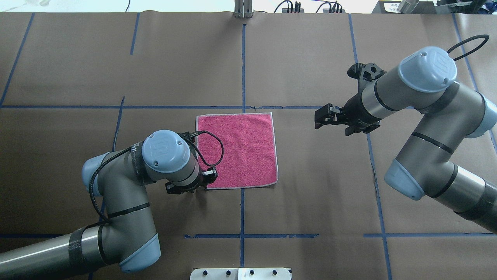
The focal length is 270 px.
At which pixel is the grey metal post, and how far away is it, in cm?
(243, 9), 99.2 cm
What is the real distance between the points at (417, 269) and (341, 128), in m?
0.44
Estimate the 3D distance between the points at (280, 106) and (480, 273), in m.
0.72
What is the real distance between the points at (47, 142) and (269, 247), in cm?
75.2
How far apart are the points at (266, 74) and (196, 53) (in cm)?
26.6
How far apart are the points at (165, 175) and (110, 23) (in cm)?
80.3
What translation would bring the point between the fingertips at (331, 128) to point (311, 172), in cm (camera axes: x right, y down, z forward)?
-3.1, 12.7, 9.2
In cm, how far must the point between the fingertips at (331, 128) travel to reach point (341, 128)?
16.4
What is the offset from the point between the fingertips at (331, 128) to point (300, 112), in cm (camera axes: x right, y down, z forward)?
-5.3, -5.9, 16.2
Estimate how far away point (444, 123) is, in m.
0.47
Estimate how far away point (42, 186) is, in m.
0.80
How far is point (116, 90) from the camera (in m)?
0.91
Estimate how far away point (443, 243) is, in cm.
75.6
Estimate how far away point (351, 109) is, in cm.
59.1
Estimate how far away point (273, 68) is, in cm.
95.1
